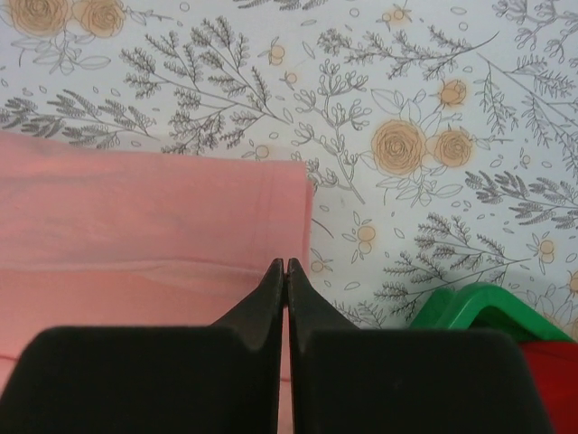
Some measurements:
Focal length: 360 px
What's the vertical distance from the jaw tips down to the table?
About 4.0 in.
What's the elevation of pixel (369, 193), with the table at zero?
About 0.0 in.
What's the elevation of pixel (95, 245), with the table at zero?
About 0.7 in.
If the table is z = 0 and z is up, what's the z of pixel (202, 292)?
About 0.7 in.
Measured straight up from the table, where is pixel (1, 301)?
About 0.8 in.
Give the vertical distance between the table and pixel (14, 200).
About 0.8 in.
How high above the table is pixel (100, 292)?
About 0.8 in.
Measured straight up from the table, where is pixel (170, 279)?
About 0.7 in.
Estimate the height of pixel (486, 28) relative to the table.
About 0.0 in.
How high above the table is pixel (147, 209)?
About 0.7 in.
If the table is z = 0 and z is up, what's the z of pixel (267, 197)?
About 0.6 in.
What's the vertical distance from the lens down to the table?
About 9.8 in.
